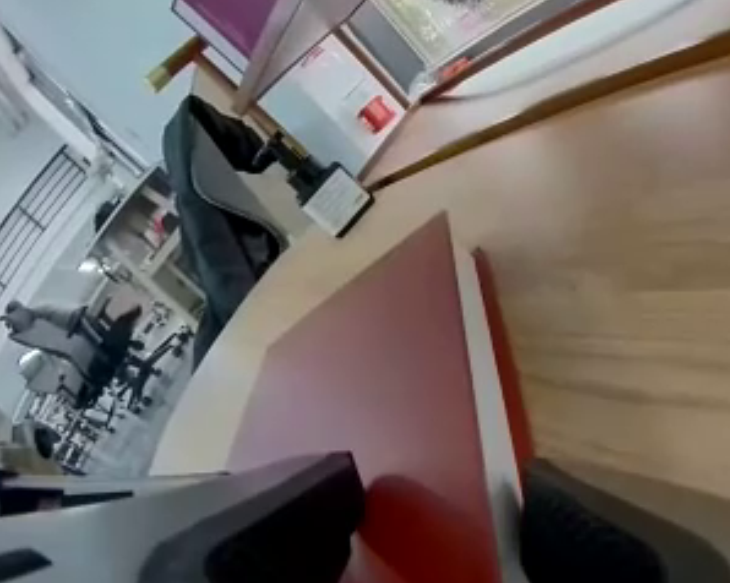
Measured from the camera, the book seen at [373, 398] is 12.6 centimeters away.
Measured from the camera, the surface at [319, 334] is 17.5 centimeters away.
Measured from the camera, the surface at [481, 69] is 54.9 centimeters away.
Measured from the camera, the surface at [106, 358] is 261.0 centimeters away.
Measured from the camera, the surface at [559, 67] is 36.2 centimeters away.
